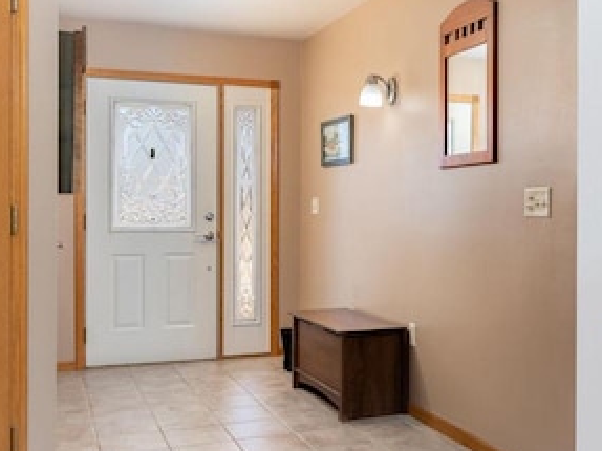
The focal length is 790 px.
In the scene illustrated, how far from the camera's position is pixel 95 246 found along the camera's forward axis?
5.66m

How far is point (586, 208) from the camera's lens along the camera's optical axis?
2889 millimetres

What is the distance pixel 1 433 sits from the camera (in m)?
2.67

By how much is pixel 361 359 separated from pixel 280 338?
1.88 m

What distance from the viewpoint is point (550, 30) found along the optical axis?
3.02m

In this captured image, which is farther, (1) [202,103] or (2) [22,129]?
(1) [202,103]

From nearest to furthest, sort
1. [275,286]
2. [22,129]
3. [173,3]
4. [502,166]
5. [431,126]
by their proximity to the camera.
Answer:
[22,129], [502,166], [431,126], [173,3], [275,286]

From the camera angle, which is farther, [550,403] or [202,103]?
[202,103]

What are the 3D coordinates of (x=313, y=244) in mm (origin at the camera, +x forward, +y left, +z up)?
(5791, -101, -137)

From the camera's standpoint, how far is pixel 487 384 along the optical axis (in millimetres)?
3504

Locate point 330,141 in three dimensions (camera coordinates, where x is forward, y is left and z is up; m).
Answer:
(5.44, -0.21, 0.58)

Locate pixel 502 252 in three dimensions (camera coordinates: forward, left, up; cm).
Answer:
(341, -89, -12)

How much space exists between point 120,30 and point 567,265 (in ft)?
12.8

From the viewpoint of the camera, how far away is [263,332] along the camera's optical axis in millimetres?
6037

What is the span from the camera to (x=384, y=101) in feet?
14.8

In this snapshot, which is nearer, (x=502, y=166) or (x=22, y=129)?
(x=22, y=129)

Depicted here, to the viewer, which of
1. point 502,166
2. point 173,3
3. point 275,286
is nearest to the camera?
point 502,166

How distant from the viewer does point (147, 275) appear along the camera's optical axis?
227 inches

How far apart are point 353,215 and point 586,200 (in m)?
2.30

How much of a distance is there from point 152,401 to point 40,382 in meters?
1.90

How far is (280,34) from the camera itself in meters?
5.89

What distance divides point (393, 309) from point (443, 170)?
3.19 feet

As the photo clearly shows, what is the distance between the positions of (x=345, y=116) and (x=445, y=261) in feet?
5.23
